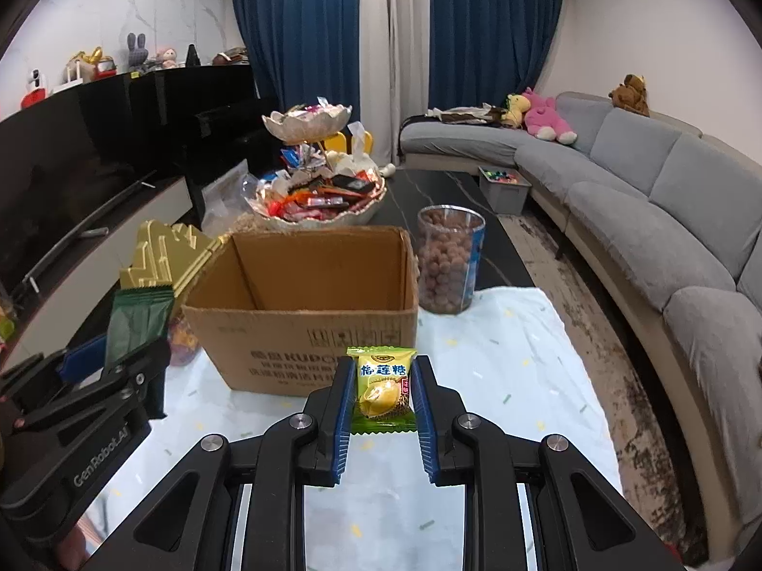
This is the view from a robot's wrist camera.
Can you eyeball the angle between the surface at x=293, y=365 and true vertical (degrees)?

2

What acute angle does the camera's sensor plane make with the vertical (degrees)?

38

